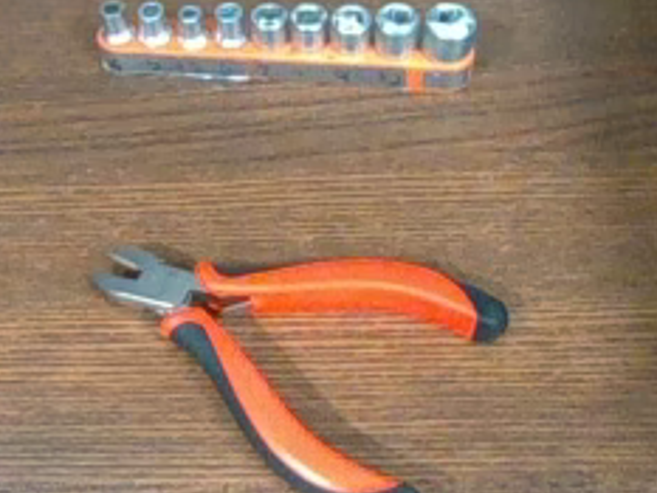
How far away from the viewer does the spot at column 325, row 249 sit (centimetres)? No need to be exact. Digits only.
26
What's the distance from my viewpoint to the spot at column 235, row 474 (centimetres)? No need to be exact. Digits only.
23
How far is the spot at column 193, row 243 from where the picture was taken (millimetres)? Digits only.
265
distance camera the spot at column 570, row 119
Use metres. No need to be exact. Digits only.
0.29
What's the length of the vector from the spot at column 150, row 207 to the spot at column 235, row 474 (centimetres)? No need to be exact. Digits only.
9
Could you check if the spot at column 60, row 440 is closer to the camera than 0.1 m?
no
